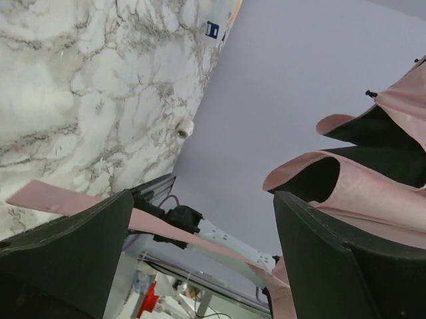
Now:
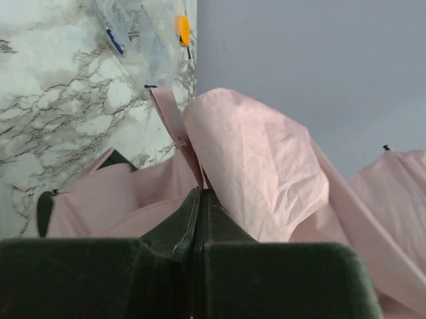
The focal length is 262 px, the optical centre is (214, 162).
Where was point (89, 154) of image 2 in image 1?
[155, 39]
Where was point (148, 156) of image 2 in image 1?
[173, 92]
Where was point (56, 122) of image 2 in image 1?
out of view
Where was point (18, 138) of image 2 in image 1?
out of view
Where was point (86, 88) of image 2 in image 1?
out of view
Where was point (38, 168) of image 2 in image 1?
[133, 6]
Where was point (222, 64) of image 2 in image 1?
[242, 62]
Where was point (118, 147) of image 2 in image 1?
[167, 59]
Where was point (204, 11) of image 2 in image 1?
[243, 12]
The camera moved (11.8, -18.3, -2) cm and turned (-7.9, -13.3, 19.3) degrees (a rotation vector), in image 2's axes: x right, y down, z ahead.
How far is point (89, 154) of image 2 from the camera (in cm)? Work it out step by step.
In image 1: (155, 39)
Lens distortion: small
Without the rotation = (155, 39) rotated by (7.9, 13.3, -19.3) degrees = (170, 17)
Parallax in y = 17 - 154 = -137 px
Pixels from centre = 17 - 162 = -145 px
Depth = (focal length * move down - pixels from centre * move ahead) / parallax = (262 * (-18.3) - (-145) * (-2)) / (-137) = (-4794.6 - 290) / (-137) = -5084.6 / (-137) = 37.1 cm
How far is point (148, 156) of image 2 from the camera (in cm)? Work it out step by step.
In image 1: (173, 92)
Lens distortion: small
Without the rotation = (173, 92) rotated by (7.9, 13.3, -19.3) degrees = (205, 62)
Parallax in y = 62 - 156 = -94 px
Pixels from centre = 62 - 162 = -100 px
Depth = (focal length * move down - pixels from centre * move ahead) / parallax = (262 * (-18.3) - (-100) * (-2)) / (-94) = (-4794.6 - 200) / (-94) = -4994.6 / (-94) = 53.1 cm
